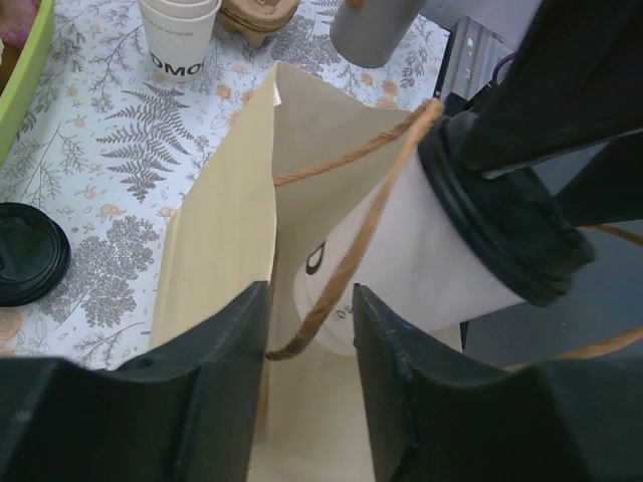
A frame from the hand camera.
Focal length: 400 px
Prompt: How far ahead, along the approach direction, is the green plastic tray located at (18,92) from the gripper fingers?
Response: 25.4 centimeters

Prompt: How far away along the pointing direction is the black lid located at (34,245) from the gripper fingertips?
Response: 14.7 centimeters

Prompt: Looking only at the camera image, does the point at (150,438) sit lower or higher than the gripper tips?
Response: lower

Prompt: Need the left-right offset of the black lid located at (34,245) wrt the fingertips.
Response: left by 25.8 centimeters

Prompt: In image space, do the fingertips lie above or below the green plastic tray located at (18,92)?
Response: below

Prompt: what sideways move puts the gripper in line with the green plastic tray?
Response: left by 27.2 centimeters

